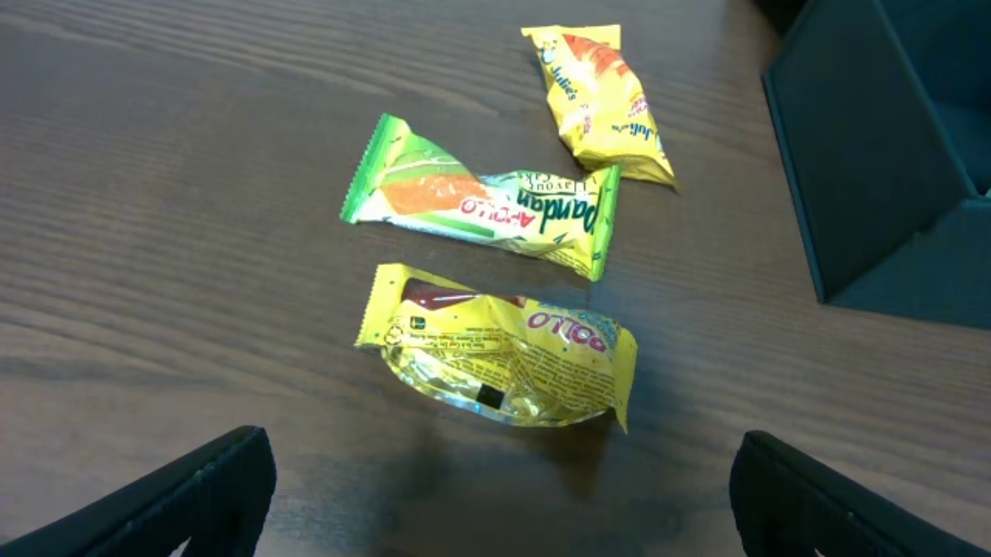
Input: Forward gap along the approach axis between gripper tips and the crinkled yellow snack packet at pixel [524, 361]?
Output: 8.2 centimeters
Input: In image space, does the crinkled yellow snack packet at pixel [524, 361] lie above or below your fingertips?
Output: above
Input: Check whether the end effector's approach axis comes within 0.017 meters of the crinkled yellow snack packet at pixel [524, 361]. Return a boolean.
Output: false
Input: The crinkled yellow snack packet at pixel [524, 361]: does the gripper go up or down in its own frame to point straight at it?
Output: down
